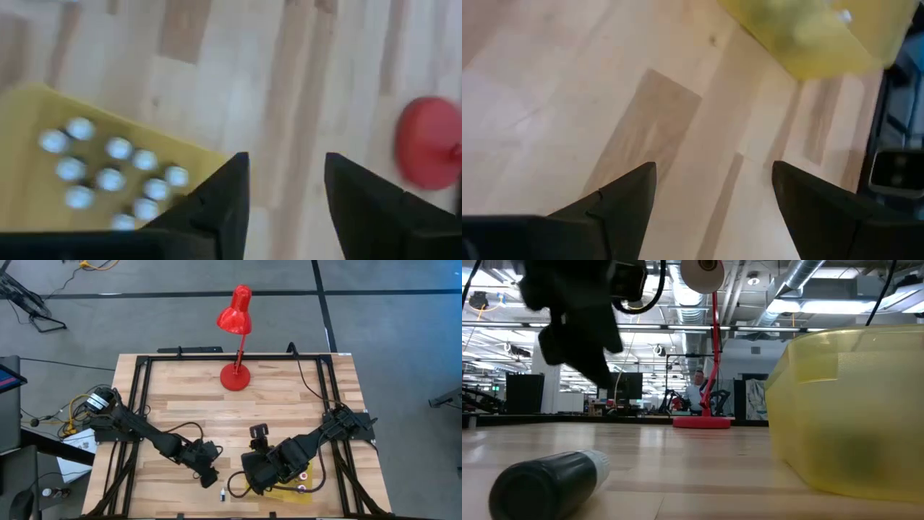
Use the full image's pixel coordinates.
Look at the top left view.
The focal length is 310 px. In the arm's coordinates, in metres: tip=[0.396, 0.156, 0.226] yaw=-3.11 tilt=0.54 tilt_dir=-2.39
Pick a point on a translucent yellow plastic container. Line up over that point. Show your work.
Translucent yellow plastic container: at (9, 147)
Spot straight below the gripper: (175, 125)
Error right in the image: about -0.144 m
Error up in the image: about -0.016 m
Image right, in the arm's axes = (cos(yaw), sin(yaw)) = (cos(-3.11), sin(-3.11)) = (-1.000, -0.032)
Image up, in the arm's axes = (-sin(yaw), cos(yaw)) = (0.032, -1.000)
Move = error right * image right + error up * image up = -0.144 * (-1.000, -0.032) + (-0.016) * (0.032, -1.000) = (0.143, 0.021) m
New position = tip + move = (0.396, 0.156) + (0.143, 0.021) = (0.539, 0.177) m
Distance to move = sqrt(0.143^2 + 0.021^2) = 0.145 m
Already lined up (within 0.02 m)? 0.145 >= 0.02, so no
